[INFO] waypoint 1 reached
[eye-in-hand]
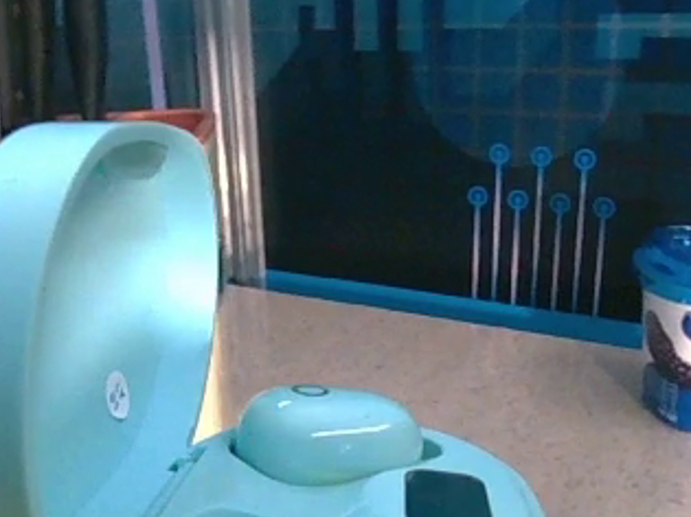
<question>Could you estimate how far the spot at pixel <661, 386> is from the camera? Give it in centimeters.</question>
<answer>53.5</answer>
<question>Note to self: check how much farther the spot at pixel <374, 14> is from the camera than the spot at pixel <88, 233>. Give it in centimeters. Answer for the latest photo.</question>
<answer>68.1</answer>
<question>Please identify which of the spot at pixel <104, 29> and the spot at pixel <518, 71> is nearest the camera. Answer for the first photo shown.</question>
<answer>spot at pixel <104, 29></answer>
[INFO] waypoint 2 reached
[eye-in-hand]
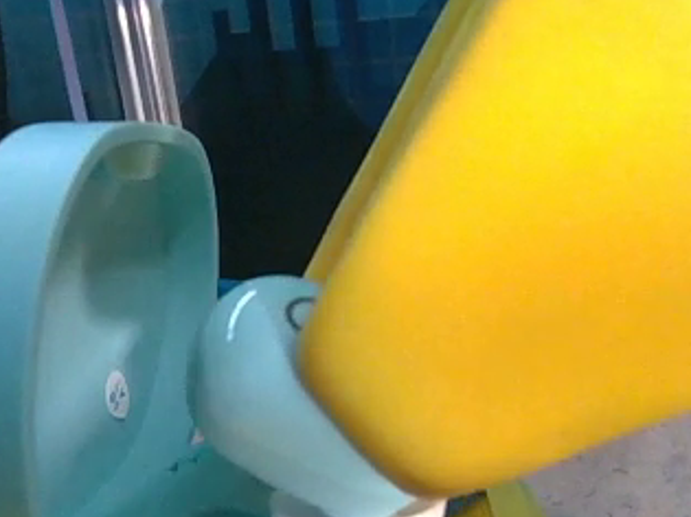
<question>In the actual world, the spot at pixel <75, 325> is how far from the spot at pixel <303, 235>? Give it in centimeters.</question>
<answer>74.9</answer>
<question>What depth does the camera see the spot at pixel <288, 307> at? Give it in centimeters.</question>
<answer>6.0</answer>
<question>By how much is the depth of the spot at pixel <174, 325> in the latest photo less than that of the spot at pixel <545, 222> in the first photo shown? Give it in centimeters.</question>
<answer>63.8</answer>
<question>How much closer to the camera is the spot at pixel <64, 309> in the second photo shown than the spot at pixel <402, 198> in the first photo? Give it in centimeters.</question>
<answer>72.6</answer>
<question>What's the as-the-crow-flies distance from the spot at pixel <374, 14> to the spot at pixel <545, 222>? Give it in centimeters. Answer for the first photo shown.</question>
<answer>23.6</answer>
